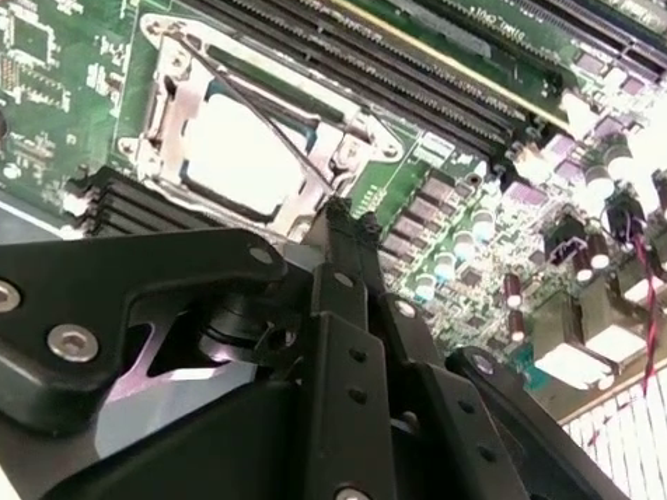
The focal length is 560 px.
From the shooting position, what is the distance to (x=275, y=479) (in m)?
0.069

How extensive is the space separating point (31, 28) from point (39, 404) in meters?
0.188

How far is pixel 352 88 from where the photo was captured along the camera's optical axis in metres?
0.190

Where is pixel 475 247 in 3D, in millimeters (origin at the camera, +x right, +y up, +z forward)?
(56, 1, 227)

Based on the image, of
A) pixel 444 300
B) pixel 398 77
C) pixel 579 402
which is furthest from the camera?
pixel 444 300

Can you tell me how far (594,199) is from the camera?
202 millimetres

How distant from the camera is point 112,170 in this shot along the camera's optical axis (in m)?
0.240

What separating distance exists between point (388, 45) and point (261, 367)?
118mm

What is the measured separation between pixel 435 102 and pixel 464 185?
3.5cm

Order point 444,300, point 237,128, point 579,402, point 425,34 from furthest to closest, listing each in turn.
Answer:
point 444,300
point 579,402
point 237,128
point 425,34

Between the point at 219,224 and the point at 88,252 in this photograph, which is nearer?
the point at 88,252

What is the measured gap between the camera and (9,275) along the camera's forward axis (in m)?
0.074

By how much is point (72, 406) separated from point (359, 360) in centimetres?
4.5

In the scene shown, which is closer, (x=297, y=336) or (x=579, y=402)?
(x=297, y=336)

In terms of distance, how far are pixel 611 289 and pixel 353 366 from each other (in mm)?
163

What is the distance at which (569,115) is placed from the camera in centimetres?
16.5

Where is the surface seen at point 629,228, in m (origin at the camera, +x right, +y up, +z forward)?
(0.096, 0.007, 0.187)

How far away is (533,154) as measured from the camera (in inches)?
6.98

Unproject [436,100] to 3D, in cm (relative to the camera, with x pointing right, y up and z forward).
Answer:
(3.3, 4.9, 18.6)

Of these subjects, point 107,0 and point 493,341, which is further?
point 493,341

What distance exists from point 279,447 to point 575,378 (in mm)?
180

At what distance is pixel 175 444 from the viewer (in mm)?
66

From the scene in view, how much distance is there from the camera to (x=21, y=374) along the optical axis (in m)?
0.063
